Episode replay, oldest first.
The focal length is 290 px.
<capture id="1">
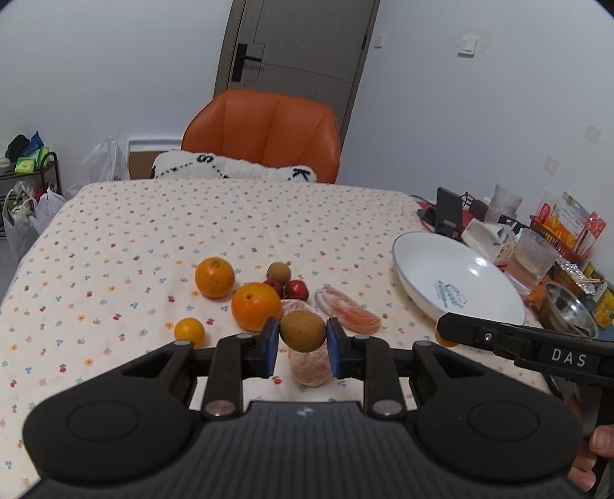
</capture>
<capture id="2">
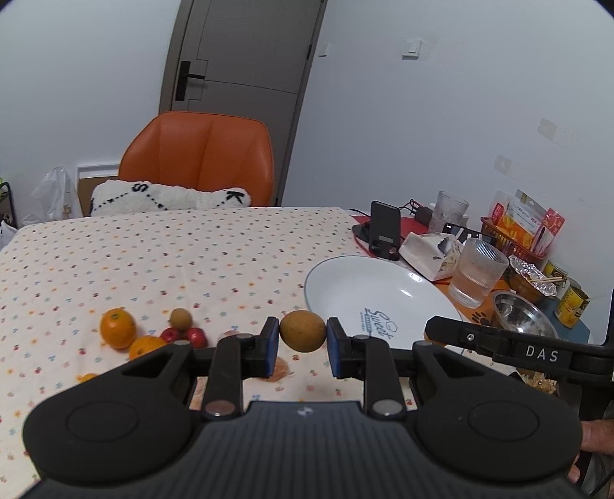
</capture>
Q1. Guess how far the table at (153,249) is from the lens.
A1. approx. 37.2 cm

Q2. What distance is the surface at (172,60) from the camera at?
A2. approx. 115.8 cm

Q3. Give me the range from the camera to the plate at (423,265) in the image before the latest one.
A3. approx. 37.7 cm

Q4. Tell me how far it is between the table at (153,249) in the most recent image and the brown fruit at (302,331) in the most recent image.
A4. approx. 31.9 cm

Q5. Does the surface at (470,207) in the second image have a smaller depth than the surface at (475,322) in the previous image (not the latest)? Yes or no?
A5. no

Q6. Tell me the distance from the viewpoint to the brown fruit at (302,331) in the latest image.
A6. approx. 14.3 cm

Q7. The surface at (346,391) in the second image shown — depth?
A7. approx. 24.7 cm

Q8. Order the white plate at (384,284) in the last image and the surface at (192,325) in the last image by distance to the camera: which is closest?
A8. the surface at (192,325) in the last image

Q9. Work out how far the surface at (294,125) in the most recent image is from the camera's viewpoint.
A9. approx. 173.6 cm

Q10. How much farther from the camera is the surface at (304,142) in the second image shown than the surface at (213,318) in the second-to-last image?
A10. 144.2 cm

